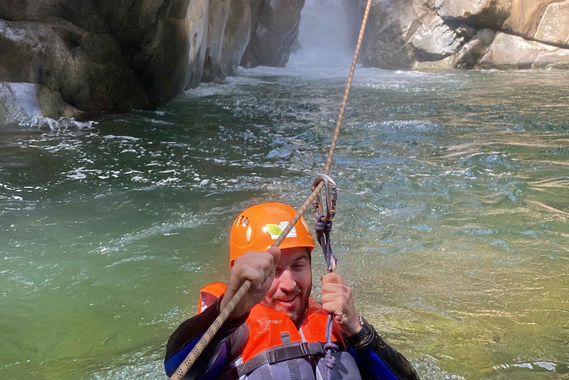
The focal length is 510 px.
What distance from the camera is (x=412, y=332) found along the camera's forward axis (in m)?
2.74

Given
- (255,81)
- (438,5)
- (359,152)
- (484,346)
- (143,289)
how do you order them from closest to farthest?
1. (484,346)
2. (143,289)
3. (359,152)
4. (255,81)
5. (438,5)

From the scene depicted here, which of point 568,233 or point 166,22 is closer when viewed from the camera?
point 568,233

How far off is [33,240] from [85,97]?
194 inches

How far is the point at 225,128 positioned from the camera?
313 inches

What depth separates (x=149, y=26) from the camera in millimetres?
8641

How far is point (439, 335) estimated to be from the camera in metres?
2.69

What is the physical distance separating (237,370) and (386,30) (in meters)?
20.6

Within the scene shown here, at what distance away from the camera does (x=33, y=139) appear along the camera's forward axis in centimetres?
662

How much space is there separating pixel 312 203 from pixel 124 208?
3.01 metres

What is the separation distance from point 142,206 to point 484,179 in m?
3.39

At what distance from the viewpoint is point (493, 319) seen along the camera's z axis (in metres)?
2.81

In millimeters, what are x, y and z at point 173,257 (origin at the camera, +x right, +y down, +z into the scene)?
(-796, 485, 3658)

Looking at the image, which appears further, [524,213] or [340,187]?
[340,187]

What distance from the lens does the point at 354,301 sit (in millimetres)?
3107

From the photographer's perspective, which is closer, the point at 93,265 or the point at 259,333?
the point at 259,333

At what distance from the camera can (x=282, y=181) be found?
5379mm

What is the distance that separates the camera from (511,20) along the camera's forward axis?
701 inches

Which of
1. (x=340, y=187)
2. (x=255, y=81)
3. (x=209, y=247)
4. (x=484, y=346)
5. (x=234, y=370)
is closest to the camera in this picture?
(x=234, y=370)

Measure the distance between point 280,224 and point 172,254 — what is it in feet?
6.29

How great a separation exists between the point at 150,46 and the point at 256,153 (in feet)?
12.0

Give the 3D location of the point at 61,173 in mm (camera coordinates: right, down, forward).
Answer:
(-2335, -171, 5363)

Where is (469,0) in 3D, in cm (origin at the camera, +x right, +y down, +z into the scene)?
(641, -656, 1775)
